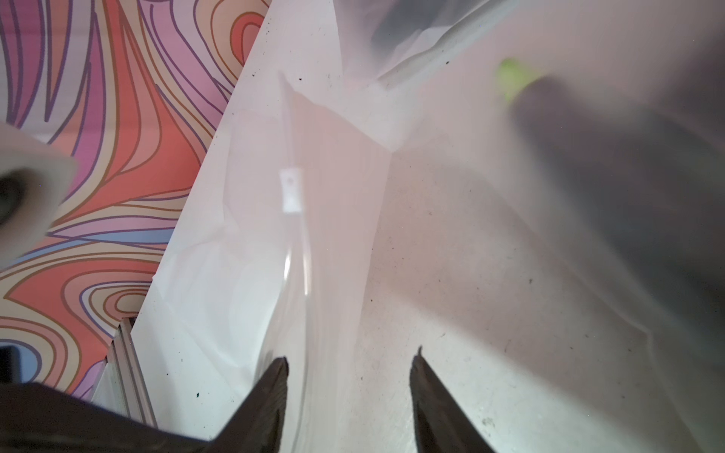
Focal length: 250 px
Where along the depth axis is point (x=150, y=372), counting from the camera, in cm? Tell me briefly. Point (x=150, y=372) lies at roughly 36.6 centimetres from the camera.
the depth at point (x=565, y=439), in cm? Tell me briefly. Point (x=565, y=439) appears at a camera distance of 12.1 centimetres.
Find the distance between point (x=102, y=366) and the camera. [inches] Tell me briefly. In camera coordinates, point (x=102, y=366) has a depth of 18.1 inches.
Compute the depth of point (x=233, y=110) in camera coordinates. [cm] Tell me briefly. The z-distance from the camera to point (x=233, y=110) is 41.7 centimetres.
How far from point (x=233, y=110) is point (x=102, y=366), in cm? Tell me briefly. Measured in 3D, the distance from point (x=102, y=366) to point (x=233, y=110) is 48.9 centimetres.
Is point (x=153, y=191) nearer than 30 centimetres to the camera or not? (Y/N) N
